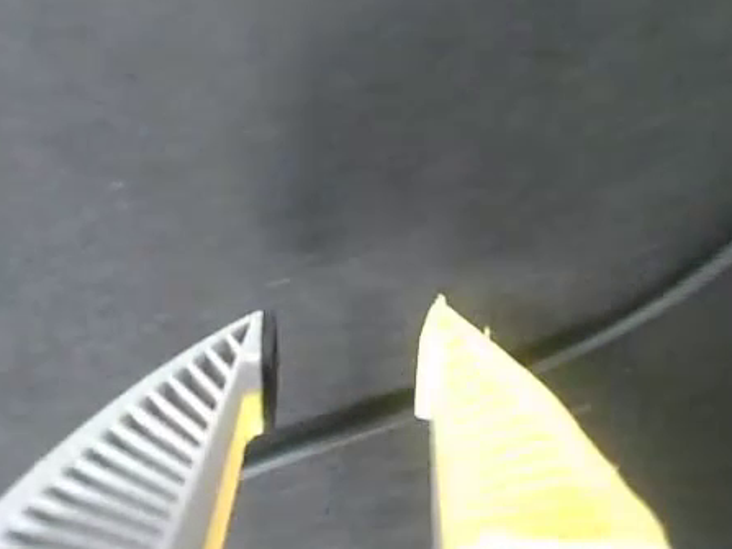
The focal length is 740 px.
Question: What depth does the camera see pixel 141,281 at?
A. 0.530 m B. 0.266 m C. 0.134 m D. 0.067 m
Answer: C

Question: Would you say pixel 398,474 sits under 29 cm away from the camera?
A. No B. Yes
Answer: B

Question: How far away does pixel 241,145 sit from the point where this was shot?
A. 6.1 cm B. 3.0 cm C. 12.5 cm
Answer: C

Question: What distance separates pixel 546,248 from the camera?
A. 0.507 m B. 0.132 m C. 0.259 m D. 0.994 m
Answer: B

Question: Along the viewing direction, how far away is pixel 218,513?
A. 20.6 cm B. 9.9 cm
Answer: B

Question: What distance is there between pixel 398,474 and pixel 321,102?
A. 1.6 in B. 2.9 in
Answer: B

